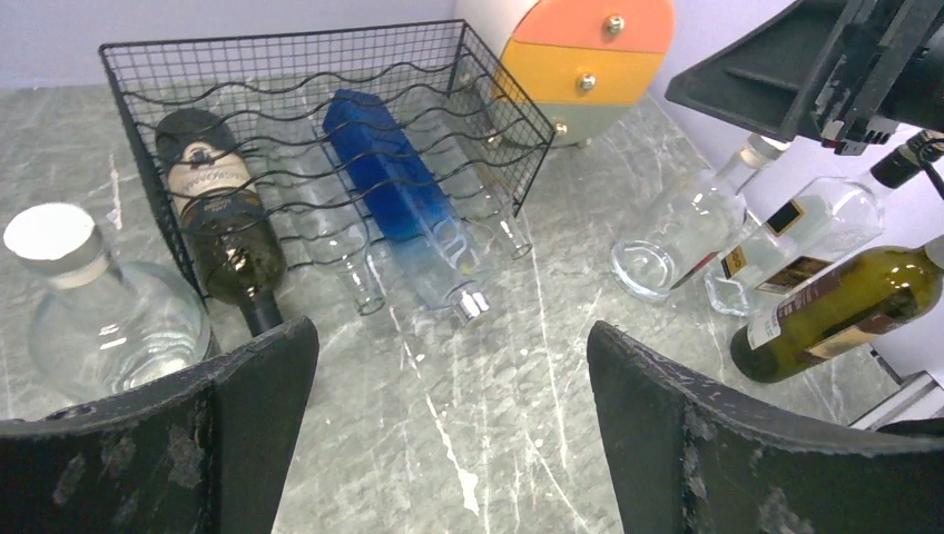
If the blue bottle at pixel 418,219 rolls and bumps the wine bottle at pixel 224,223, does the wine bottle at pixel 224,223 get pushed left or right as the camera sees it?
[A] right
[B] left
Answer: B
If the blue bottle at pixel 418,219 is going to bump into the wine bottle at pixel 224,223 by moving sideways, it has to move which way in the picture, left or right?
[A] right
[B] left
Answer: B
